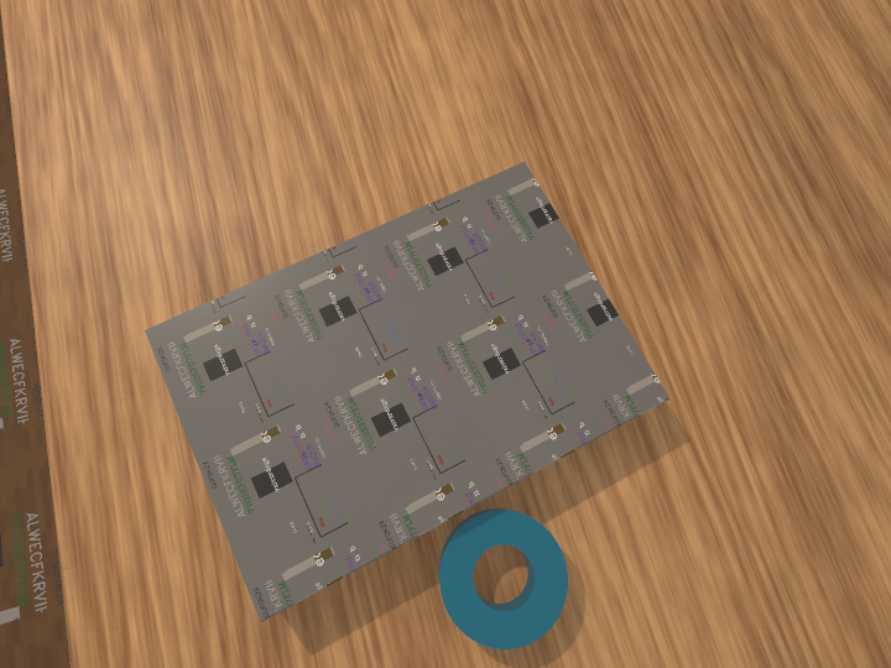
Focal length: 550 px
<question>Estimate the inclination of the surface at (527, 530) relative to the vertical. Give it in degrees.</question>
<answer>90</answer>
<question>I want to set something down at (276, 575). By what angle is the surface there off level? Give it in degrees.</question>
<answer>0</answer>
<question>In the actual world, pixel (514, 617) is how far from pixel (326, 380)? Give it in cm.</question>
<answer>15.6</answer>
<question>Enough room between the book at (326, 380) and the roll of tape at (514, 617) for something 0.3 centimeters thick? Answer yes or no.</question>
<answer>Yes</answer>
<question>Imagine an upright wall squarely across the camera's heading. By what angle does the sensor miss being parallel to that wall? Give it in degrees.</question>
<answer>75</answer>
